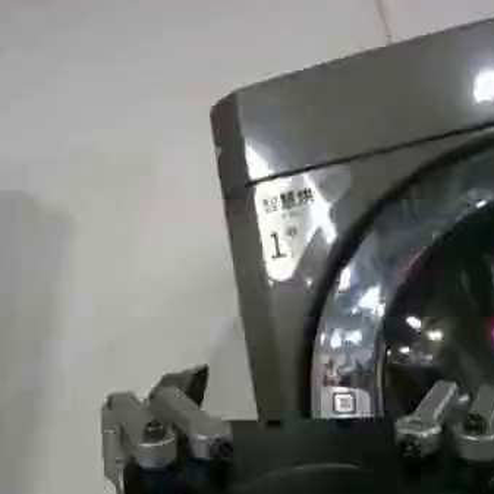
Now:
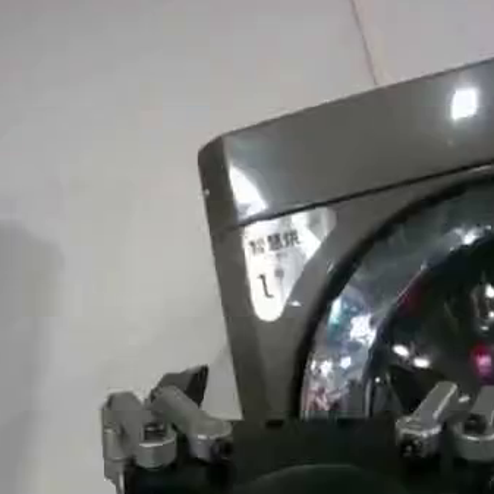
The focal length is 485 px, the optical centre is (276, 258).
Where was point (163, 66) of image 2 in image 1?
[177, 34]
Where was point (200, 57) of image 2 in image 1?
[214, 26]
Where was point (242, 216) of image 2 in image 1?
[255, 173]
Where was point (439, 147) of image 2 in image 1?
[457, 104]
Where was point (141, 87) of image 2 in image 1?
[154, 55]
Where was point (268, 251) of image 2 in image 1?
[281, 209]
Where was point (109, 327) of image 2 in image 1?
[119, 297]
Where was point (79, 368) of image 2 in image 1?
[90, 337]
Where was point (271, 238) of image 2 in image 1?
[285, 196]
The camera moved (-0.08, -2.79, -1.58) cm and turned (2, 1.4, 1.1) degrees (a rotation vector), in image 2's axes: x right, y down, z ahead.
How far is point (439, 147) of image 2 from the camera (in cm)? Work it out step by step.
In image 1: (457, 104)
Lens distortion: small
Without the rotation = (457, 104) rotated by (-2, -1.4, -1.1) degrees = (439, 120)
Parallax in y = 120 - 147 = -27 px
Pixels from centre = 120 - 258 = -138 px
Depth = (focal length * move down - pixels from centre * move ahead) / parallax = (485 * (-2.79) - (-138) * (-1.58)) / (-27) = (-1353.15 - 218.04) / (-27) = -1571.19 / (-27) = 58.2 cm
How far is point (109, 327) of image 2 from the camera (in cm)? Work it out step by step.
In image 1: (119, 297)
Lens distortion: small
Without the rotation = (119, 297) rotated by (-2, -1.4, -1.1) degrees = (106, 318)
Parallax in y = 318 - 327 = -9 px, too small to triangulate
Depth: about 137.3 cm
